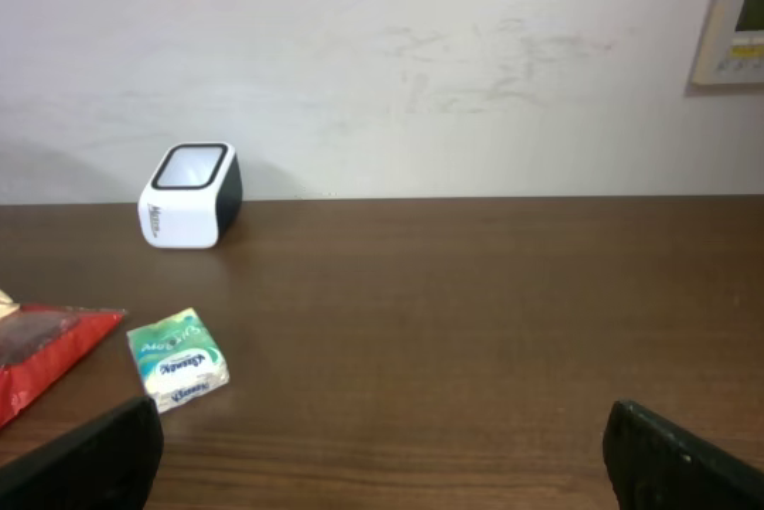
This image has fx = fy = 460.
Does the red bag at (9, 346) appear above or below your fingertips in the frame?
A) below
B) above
B
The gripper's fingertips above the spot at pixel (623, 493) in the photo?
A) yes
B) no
A
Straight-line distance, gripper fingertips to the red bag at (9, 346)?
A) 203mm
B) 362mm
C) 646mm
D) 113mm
B
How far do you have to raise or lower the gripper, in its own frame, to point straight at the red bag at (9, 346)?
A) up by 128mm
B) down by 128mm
B
